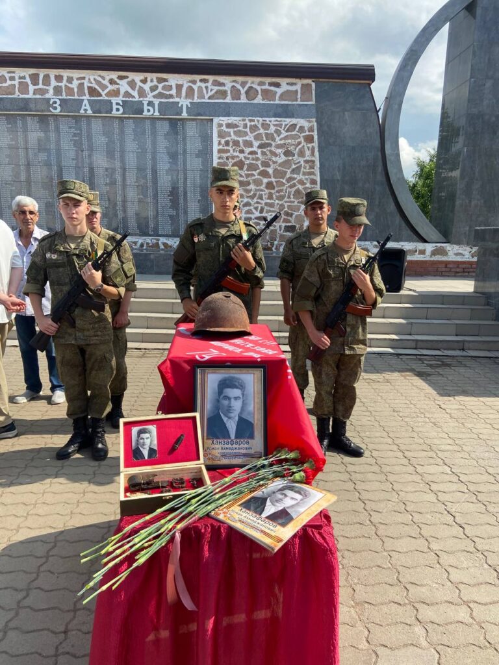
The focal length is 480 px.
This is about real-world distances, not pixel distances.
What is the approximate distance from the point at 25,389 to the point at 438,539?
429cm

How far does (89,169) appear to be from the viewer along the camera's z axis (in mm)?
9141

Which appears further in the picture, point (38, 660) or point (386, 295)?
point (386, 295)

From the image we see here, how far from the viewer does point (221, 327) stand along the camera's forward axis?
7.77 feet

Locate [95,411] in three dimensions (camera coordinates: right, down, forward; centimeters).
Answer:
(-116, 60, 360)

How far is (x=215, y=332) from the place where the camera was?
2.38 m

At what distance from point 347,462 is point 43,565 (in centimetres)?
219

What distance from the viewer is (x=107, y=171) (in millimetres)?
9133

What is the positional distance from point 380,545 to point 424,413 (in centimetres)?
227

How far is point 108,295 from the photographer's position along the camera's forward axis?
11.3 feet

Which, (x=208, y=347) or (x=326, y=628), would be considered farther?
(x=208, y=347)

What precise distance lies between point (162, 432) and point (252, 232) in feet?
7.46

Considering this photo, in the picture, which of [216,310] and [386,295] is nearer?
[216,310]

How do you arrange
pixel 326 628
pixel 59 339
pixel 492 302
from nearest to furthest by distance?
pixel 326 628
pixel 59 339
pixel 492 302

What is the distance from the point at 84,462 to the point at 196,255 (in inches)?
70.8

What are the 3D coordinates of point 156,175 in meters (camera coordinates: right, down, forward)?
(-1.79, -3.04, 9.21)

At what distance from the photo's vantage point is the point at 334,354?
3510 mm

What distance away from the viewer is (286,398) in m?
2.13

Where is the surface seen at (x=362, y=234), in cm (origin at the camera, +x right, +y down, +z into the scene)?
(227, -196, 955)

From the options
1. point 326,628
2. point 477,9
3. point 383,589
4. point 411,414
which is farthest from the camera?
point 477,9

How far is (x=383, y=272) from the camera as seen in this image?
798cm

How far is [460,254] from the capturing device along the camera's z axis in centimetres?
1012

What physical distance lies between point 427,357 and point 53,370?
486 centimetres
